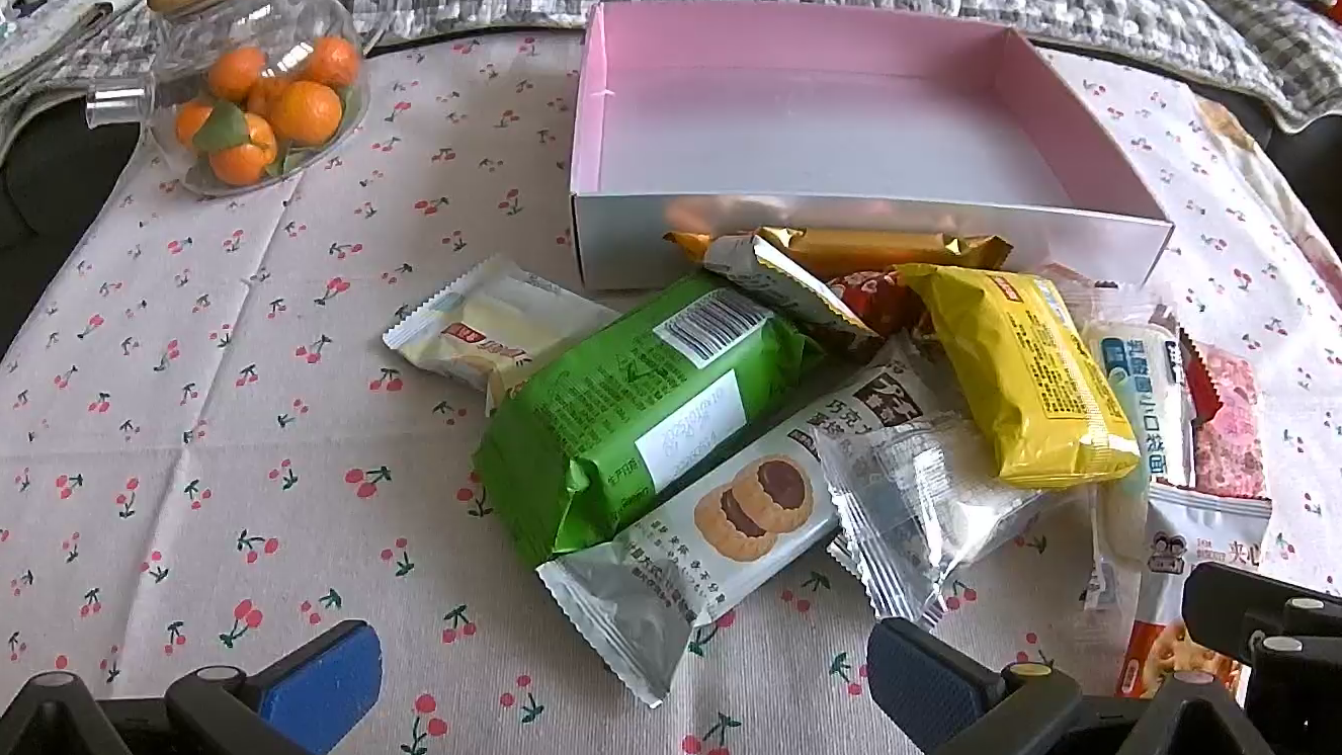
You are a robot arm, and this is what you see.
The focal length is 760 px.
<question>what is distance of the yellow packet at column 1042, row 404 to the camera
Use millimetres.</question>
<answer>about 180 mm</answer>
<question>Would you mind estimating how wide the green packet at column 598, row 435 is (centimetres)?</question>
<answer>about 4.9 cm</answer>
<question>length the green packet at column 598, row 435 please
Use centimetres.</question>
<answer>about 10.2 cm</answer>
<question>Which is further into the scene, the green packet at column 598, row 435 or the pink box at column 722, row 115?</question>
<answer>the pink box</answer>
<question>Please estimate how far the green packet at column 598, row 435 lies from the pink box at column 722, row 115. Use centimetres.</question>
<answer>about 24.1 cm</answer>
